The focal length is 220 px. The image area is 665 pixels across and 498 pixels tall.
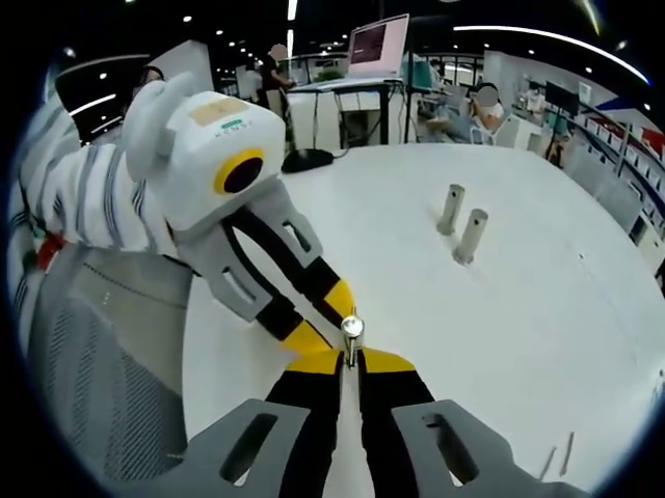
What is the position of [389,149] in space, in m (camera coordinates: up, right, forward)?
(0.247, 0.108, 0.481)

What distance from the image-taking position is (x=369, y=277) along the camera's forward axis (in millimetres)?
221

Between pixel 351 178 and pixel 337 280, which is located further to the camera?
pixel 351 178

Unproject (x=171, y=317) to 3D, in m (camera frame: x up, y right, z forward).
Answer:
(-0.074, -0.194, 0.182)

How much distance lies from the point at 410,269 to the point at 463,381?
0.416 feet

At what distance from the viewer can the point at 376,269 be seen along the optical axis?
227mm

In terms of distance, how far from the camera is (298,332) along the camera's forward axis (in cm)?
12.7

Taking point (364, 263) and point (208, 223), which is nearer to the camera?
point (208, 223)

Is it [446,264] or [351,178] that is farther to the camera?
[351,178]

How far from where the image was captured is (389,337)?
17.4cm

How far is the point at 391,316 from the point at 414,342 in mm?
32

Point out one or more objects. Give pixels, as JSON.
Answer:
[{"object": "screen", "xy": [379, 47]}]

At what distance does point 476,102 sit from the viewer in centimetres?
164.0

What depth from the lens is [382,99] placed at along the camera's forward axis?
665 millimetres

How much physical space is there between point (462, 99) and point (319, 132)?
209.9cm

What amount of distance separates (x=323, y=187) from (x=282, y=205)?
0.235 m

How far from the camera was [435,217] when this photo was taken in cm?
28.7

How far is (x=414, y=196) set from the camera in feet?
1.069
